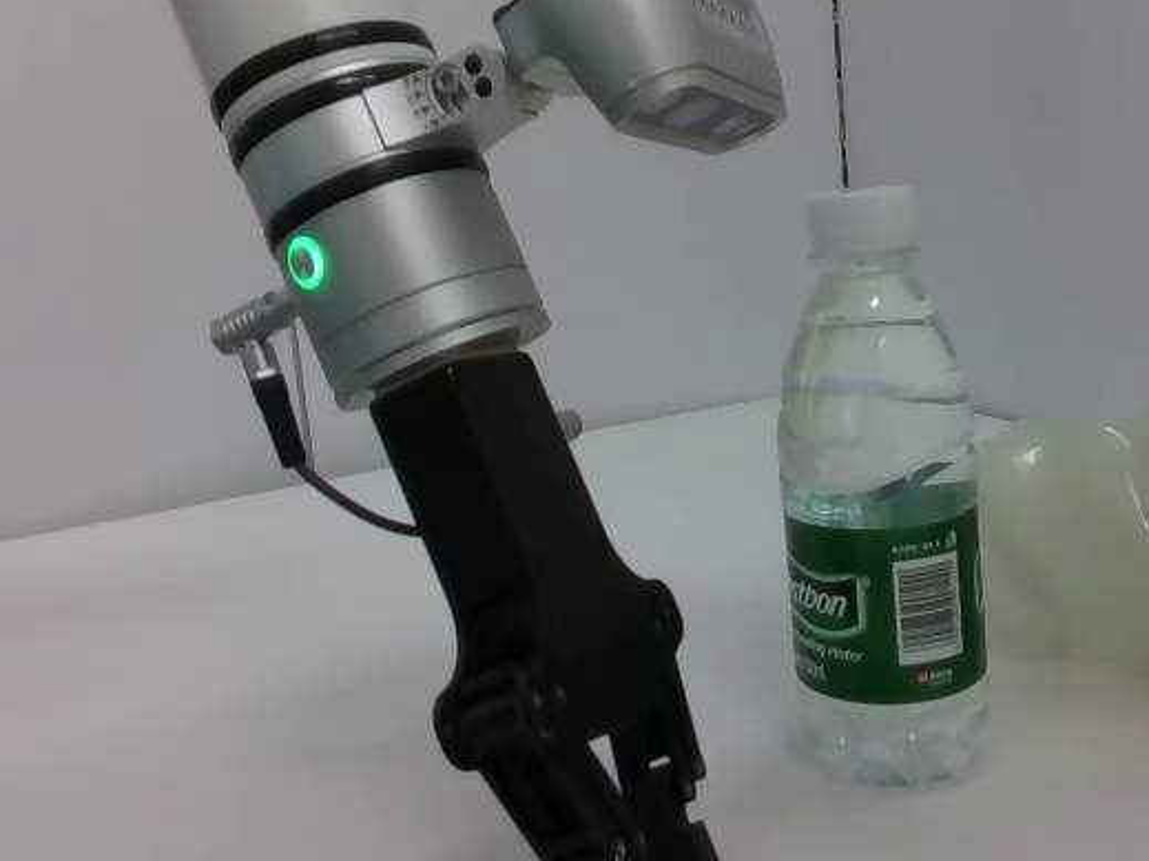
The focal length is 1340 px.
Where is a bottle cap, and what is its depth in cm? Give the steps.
Position in the image: (853, 224)
Opposite edges: (808, 227), (916, 218)
Apparent size = √((916 − 808)² + (227 − 218)²) = 108 px
True size ≈ 3.2 cm
Distance = focal length × true size / apparent size = 1340 × 3.2 / 108 = 39.7 cm
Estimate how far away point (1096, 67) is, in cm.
76.1
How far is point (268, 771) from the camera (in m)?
0.452
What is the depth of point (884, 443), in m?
0.387
